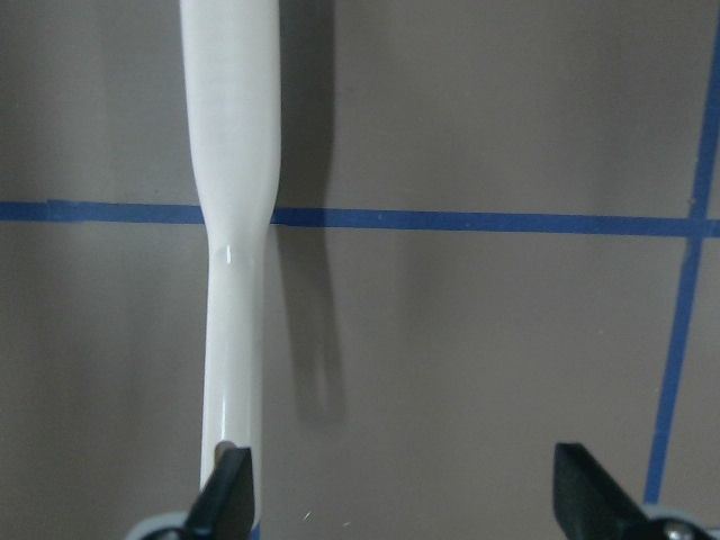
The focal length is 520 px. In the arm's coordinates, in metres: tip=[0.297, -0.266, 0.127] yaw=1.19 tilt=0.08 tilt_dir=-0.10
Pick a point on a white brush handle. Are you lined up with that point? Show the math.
White brush handle: at (231, 36)
Where the gripper would land: (379, 336)
Error right in the picture ≈ -0.059 m
Error up in the picture ≈ 0.141 m
Picture right, in the arm's axes = (cos(yaw), sin(yaw)) = (cos(1.19), sin(1.19)) = (0.372, 0.928)
Picture up, in the arm's axes = (-sin(yaw), cos(yaw)) = (-0.928, 0.372)
Move = error right × picture right + error up × picture up = -0.059 × (0.372, 0.928) + 0.141 × (-0.928, 0.372) = (-0.153, -0.002) m
New position = tip + move = (0.297, -0.266) + (-0.153, -0.002) = (0.144, -0.268) m
Distance to move = √((-0.153)² + (-0.002)²) = 0.153 m
Lined up (within 0.02 m)? 0.153 ≥ 0.02, so no
